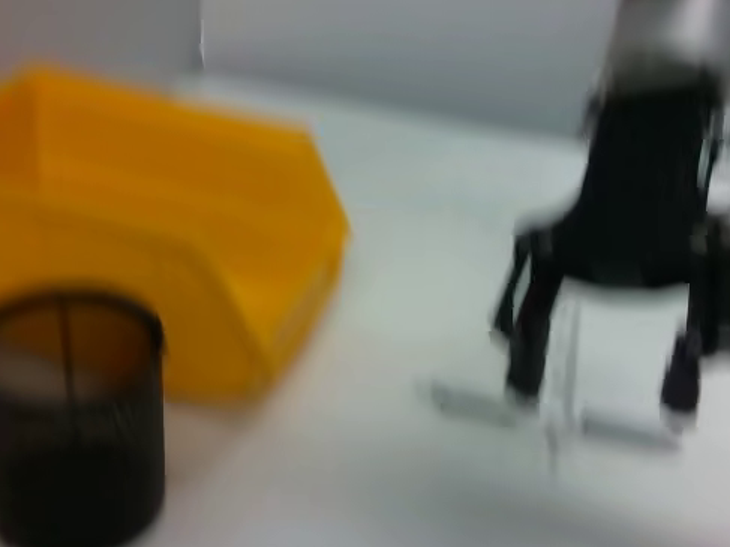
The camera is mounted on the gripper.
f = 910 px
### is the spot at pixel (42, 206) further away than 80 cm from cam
Nope.

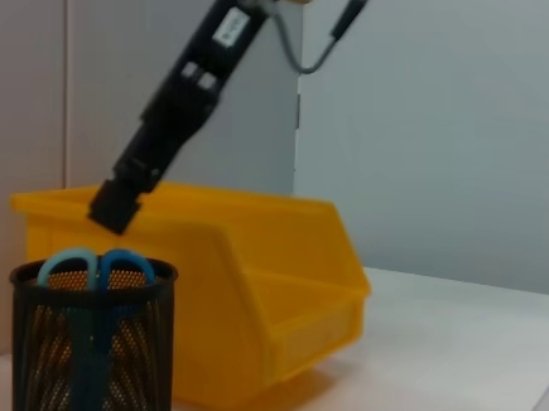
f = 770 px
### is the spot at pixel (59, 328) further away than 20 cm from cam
Yep.

